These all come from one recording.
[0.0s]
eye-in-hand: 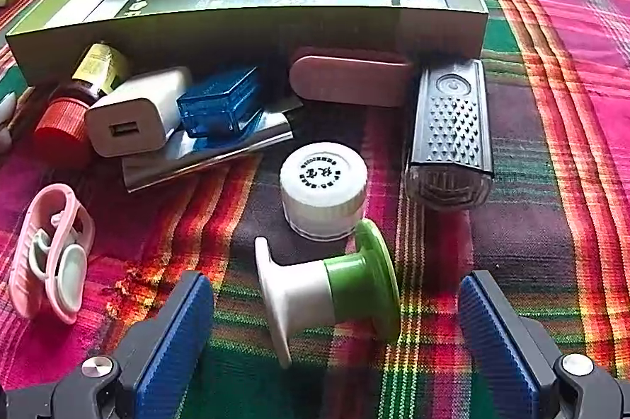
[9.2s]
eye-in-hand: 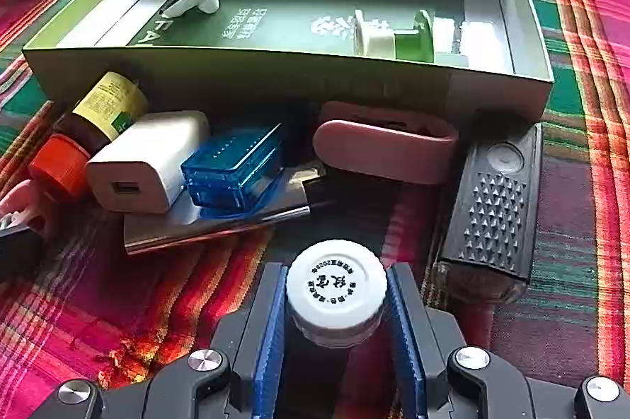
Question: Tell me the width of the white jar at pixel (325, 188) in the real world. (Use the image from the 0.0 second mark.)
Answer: 0.025 m or so.

